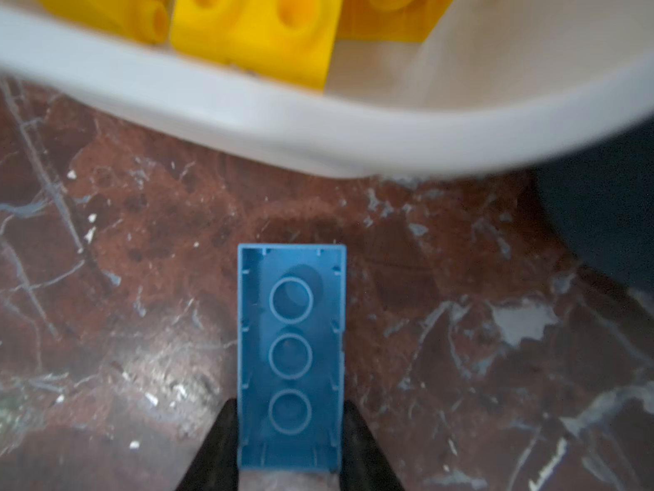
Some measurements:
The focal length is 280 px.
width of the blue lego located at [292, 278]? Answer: 3.1 cm
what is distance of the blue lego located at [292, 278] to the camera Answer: 8.1 cm
